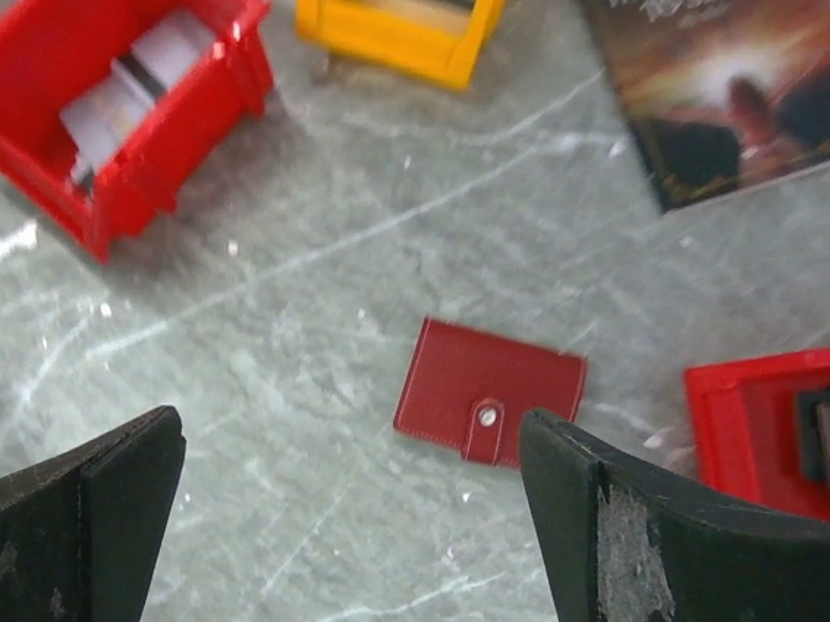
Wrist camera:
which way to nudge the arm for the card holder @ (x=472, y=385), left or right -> The card holder @ (x=472, y=385)? right.
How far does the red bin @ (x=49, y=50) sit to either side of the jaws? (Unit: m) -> From here, 0.199m to the left.
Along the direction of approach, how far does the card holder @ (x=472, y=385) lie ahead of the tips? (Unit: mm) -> I'd say 123mm.
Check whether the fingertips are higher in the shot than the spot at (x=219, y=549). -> Yes.
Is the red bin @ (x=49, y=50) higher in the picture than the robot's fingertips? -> Yes.
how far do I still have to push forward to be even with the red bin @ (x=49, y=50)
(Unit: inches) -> 11.3in ahead.
